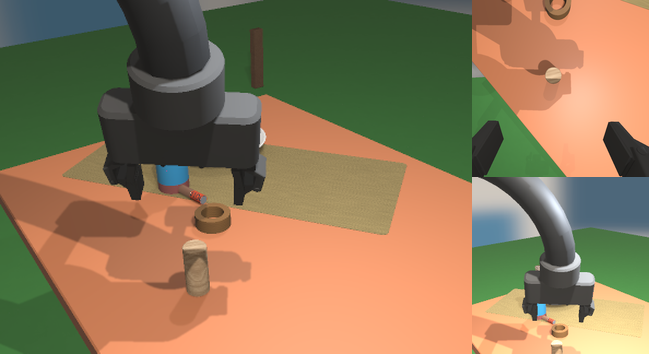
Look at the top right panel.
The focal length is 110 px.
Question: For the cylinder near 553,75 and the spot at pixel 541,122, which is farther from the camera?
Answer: spot at pixel 541,122

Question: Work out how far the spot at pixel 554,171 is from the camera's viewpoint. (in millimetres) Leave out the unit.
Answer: 1210

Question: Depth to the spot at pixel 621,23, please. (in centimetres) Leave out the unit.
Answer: 22.9

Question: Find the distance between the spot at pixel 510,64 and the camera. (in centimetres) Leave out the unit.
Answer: 23.9

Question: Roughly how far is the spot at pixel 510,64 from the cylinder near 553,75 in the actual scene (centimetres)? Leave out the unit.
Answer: 12.1

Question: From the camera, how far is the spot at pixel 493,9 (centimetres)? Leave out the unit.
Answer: 22.3

